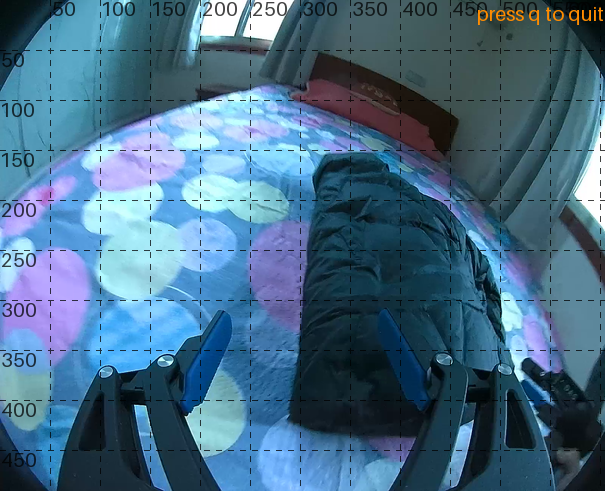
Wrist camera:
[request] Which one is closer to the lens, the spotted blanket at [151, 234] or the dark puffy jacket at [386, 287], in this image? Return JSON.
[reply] {"estimate": "dark puffy jacket"}
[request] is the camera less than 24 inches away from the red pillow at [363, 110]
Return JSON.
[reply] {"estimate": false}
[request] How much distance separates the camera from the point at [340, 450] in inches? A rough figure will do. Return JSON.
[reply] {"estimate_in": 5}
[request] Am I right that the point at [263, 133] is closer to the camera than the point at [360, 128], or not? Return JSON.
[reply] {"estimate": true}
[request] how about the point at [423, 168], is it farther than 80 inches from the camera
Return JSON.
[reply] {"estimate": false}
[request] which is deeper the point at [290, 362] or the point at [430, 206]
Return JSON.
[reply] {"estimate": "point at [430, 206]"}
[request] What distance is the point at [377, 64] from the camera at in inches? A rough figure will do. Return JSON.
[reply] {"estimate_in": 51}
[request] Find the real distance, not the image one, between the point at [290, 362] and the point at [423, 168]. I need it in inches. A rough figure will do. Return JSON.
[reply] {"estimate_in": 40}
